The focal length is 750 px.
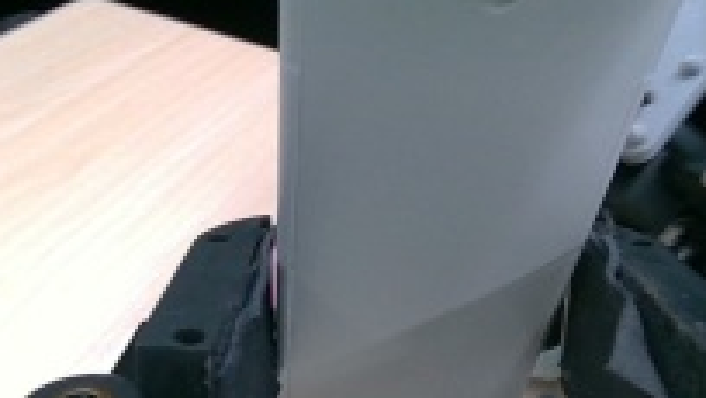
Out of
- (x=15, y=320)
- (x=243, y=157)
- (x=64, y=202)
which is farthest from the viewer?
(x=243, y=157)

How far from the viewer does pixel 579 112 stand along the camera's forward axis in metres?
0.081

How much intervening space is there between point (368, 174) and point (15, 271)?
1.284 feet

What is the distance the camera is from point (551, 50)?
0.076m

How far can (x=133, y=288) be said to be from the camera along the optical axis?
41.7 centimetres

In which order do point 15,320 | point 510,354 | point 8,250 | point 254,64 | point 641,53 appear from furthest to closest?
1. point 254,64
2. point 8,250
3. point 15,320
4. point 510,354
5. point 641,53

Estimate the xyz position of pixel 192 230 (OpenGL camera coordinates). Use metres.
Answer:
(-0.098, -0.019, -0.460)

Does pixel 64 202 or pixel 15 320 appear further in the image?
pixel 64 202

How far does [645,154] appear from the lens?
24.1 cm

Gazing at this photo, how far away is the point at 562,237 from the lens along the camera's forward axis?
91mm

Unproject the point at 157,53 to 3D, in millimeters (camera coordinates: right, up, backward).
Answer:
(-163, 121, -638)

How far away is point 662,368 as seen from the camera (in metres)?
0.078

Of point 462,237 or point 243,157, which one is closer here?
point 462,237

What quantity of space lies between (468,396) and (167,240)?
0.363 m

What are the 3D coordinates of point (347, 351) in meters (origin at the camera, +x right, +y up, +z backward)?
(-0.001, -0.020, -0.100)

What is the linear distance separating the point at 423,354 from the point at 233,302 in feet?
0.103

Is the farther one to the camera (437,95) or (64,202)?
(64,202)

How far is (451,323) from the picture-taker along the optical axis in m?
0.097

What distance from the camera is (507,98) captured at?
79 millimetres

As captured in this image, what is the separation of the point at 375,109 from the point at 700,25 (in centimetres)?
20.8

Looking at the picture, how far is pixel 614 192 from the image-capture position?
0.861 feet

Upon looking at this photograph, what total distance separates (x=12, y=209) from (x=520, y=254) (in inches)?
17.22
